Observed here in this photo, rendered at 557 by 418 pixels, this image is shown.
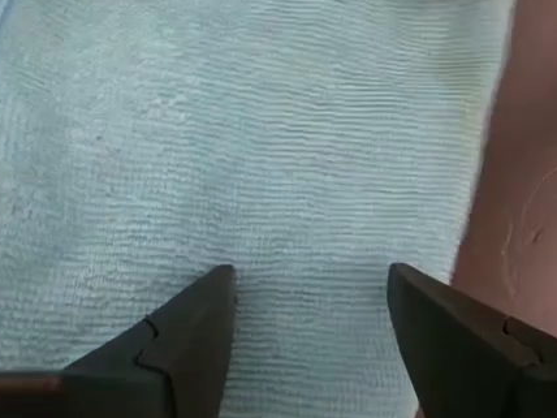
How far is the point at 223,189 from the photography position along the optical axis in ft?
0.407

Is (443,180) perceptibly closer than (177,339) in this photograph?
No

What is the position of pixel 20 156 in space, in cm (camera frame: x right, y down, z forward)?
(-7.0, -1.4, 11.3)

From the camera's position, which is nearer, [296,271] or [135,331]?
[135,331]

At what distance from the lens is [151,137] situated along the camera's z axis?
12.3cm

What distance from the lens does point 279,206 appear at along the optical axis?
12.6 cm

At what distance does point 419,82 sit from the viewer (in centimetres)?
14.9

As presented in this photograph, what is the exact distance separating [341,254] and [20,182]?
3.62 inches

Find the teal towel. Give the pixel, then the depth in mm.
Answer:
[220,143], 127 mm

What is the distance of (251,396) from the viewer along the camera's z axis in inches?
4.33

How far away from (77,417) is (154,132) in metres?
0.098

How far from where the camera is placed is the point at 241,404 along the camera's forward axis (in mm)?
109

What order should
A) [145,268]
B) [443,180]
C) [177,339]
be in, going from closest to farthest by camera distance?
[177,339] → [145,268] → [443,180]

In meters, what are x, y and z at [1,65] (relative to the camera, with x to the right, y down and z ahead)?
(-0.079, -0.041, 0.118)

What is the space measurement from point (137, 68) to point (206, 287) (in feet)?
0.247

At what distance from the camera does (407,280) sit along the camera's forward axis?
0.094 m

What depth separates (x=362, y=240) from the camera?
0.425 feet

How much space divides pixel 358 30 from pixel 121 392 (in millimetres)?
139
